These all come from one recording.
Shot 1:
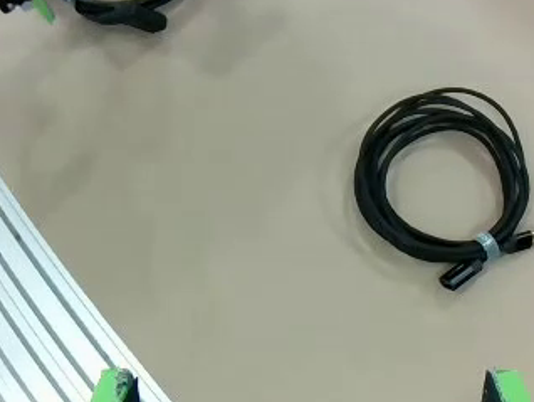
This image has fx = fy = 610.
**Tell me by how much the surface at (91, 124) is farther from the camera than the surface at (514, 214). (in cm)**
Approx. 6.6 centimetres

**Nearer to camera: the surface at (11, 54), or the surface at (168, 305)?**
The surface at (168, 305)

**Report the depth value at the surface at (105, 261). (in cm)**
Approx. 46.0 centimetres

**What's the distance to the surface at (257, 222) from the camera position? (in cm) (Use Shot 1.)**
Approx. 46.1 centimetres

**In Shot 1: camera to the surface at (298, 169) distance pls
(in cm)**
Approx. 47.3 centimetres

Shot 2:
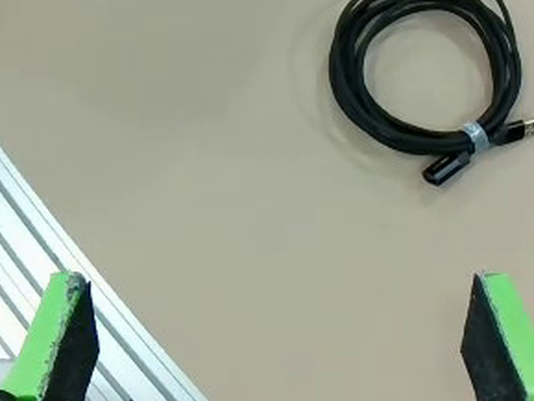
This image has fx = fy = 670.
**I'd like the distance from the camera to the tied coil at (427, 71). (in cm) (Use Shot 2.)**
Approx. 45.9 centimetres

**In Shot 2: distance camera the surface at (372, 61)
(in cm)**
Approx. 46.1 centimetres

